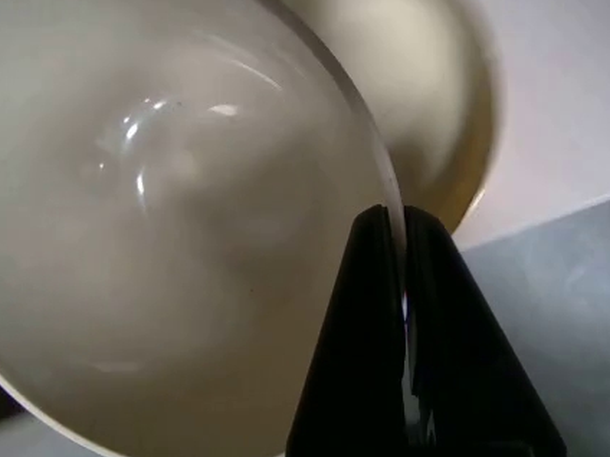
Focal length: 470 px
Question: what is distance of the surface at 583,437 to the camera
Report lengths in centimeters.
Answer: Around 53.3 cm.

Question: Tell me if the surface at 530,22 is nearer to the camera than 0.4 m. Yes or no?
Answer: Yes.

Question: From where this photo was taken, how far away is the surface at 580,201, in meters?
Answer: Around 0.177 m.

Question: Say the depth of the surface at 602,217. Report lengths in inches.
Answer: Around 20.0 in.

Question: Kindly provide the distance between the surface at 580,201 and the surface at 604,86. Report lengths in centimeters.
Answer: Around 4.7 cm.

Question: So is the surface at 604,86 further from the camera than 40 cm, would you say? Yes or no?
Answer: No.

